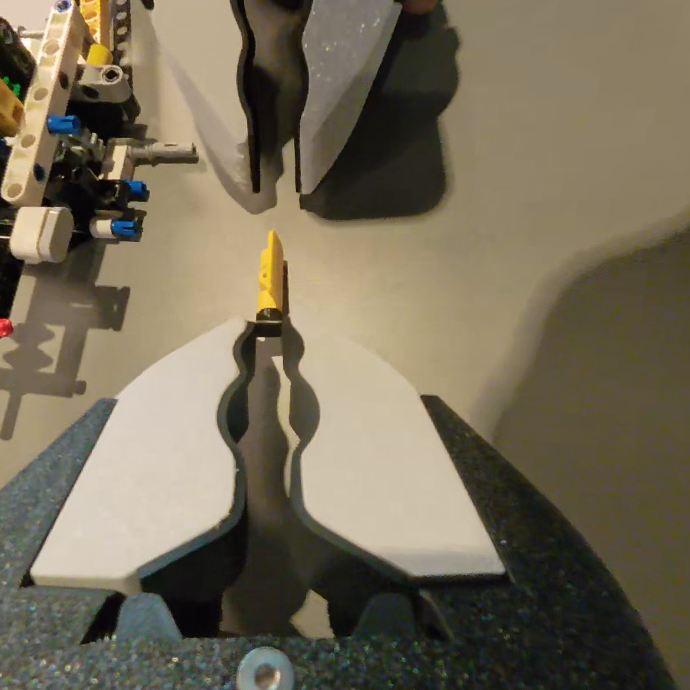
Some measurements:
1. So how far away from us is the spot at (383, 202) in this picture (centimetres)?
16.5 cm
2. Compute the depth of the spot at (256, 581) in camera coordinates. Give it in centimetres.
13.1 cm
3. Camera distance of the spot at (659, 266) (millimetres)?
160 mm
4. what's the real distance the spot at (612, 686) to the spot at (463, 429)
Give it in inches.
1.6 in
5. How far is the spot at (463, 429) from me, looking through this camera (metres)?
0.091 m
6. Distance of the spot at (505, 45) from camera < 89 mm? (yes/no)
no
